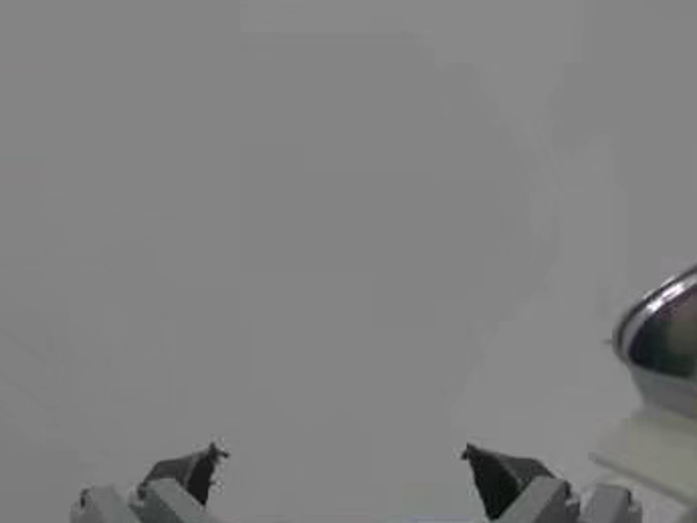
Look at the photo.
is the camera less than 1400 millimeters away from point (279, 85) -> yes
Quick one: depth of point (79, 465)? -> 595 millimeters
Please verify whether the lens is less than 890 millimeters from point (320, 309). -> yes
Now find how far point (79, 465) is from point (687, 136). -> 662 millimeters
